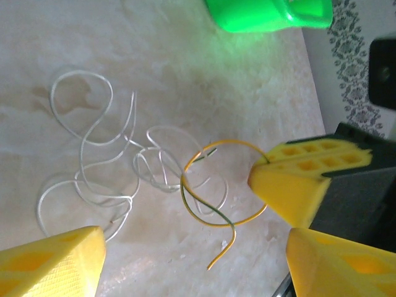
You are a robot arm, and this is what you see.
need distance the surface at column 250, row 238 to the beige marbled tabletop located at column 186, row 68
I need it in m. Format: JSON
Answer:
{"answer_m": 0.220}
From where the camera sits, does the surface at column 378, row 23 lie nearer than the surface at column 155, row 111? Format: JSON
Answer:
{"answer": false}
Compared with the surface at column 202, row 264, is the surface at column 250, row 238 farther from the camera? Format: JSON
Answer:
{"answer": true}
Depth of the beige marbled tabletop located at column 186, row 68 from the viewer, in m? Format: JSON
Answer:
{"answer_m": 0.268}
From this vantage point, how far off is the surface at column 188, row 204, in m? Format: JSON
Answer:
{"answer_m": 0.241}
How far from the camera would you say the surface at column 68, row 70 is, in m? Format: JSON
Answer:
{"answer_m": 0.177}
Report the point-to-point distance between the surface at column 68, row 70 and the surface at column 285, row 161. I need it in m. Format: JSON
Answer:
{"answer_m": 0.162}
